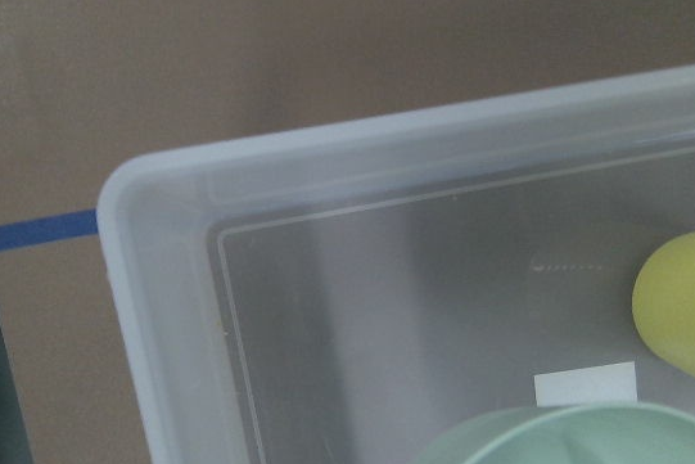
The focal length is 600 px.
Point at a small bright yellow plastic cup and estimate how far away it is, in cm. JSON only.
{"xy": [685, 285], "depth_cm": 21.3}
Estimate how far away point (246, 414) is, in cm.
25.0
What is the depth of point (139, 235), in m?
0.17
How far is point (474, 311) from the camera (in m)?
0.25
